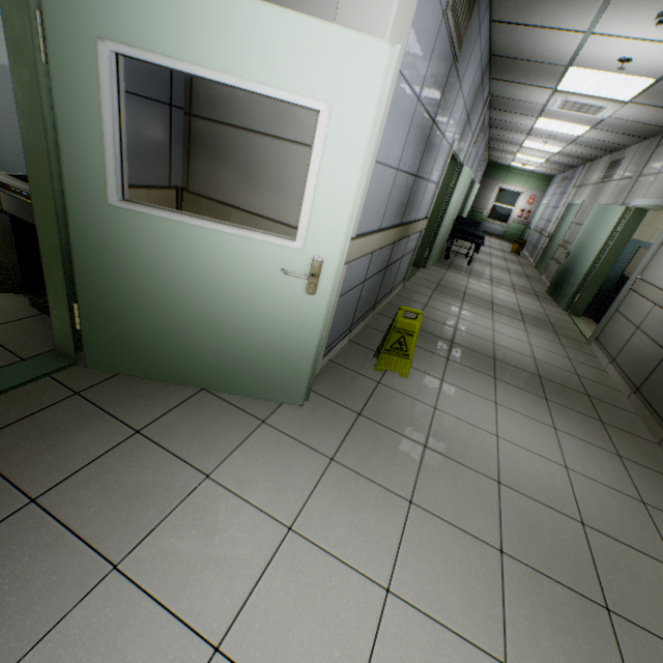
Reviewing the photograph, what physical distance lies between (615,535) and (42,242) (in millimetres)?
3796

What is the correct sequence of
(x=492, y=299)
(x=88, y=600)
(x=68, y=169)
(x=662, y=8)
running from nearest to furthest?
(x=88, y=600), (x=68, y=169), (x=662, y=8), (x=492, y=299)

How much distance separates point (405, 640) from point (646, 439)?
3.19 meters

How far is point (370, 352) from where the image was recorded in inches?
129

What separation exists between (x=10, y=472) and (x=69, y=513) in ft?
1.22

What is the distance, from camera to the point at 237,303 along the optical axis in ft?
6.40

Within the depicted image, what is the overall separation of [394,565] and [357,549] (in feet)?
0.58

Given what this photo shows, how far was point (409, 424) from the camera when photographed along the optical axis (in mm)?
2467

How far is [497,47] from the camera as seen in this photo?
13.8 ft

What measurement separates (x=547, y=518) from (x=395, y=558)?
1.09 m

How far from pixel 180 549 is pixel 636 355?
4.99 m

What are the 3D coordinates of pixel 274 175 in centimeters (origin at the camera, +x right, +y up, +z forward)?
(-36, 98, 208)

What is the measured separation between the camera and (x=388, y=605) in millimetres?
1396

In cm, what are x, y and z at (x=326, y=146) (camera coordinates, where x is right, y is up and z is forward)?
(-2, 88, 158)

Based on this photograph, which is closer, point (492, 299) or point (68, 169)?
point (68, 169)

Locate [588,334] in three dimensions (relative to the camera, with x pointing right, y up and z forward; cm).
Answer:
(436, -4, 561)

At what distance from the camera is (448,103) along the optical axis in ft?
11.2

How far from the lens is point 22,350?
2191mm

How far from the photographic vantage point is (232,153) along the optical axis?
215cm

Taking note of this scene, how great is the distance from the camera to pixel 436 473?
2.10 metres

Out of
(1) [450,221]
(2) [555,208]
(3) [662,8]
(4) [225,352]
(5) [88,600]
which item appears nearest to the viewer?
(5) [88,600]

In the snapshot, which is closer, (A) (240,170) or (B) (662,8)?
(A) (240,170)

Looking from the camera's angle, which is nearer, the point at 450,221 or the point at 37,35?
the point at 37,35
